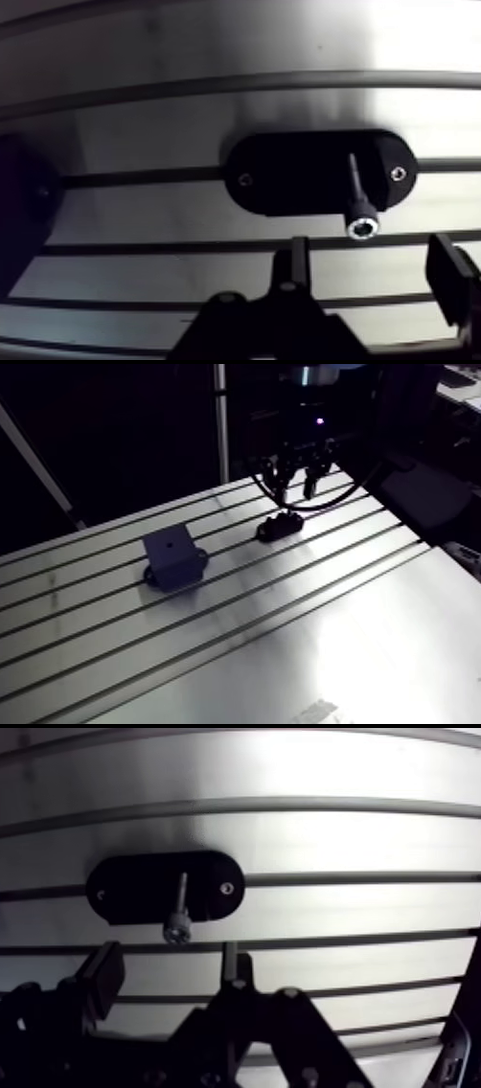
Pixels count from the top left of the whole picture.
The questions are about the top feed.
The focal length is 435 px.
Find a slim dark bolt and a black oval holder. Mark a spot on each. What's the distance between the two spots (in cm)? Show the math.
Slim dark bolt: pixel (359, 206), depth ≈ 19.4 cm
Black oval holder: pixel (320, 172), depth ≈ 22.3 cm
Gap in the image plane ≈ 2.4 cm
Depth gap = 22.3 − 19.4 = 2.9 cm
Total distance = √(gap in the image plane² + depth gap²) = √(2.4² + 2.9²) = 3.8 cm
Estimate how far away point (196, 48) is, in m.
0.203
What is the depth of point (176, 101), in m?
0.217
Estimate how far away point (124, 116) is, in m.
0.220
